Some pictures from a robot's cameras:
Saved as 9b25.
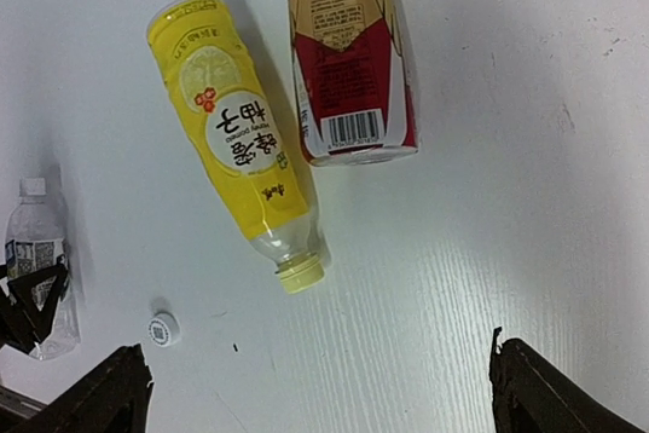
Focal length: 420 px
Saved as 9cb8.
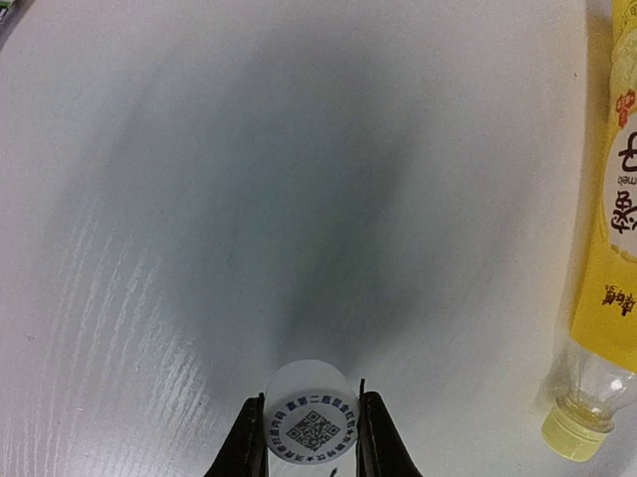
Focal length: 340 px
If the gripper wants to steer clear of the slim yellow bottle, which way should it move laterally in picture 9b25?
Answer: right
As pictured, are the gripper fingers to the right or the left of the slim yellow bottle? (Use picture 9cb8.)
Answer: left
